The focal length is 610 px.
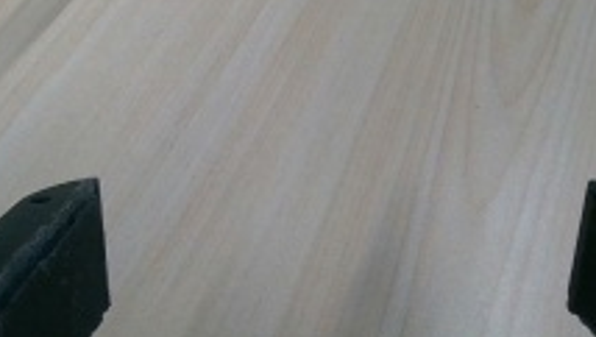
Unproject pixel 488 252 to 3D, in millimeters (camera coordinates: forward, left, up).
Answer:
(156, -49, -22)

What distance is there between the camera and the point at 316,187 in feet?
0.517

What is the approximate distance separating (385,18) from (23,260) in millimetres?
149

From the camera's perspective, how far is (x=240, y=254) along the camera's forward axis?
14.5 centimetres

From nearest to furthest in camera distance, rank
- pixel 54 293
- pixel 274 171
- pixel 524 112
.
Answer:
pixel 54 293 < pixel 274 171 < pixel 524 112

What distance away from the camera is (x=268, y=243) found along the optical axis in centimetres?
14.8

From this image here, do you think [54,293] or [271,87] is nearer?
[54,293]

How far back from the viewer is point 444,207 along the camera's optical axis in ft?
0.527

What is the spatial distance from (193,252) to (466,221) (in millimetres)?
71

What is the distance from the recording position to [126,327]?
13.2 cm

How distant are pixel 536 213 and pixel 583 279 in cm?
7.5

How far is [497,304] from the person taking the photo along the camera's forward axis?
149mm

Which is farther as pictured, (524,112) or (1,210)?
(524,112)

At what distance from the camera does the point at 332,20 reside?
18.9 cm

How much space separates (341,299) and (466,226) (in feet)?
0.132

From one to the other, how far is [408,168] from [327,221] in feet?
0.094

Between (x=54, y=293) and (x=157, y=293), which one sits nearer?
(x=54, y=293)

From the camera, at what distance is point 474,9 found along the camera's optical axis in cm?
20.2

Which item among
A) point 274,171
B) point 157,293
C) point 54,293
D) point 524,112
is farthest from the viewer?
point 524,112

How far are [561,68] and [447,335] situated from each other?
101 millimetres

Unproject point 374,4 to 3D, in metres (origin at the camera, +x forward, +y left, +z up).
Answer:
(0.196, -0.025, 0.053)

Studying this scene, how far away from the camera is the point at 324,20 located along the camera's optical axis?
0.189m

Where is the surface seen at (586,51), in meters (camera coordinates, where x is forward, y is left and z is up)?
(0.200, -0.095, 0.038)
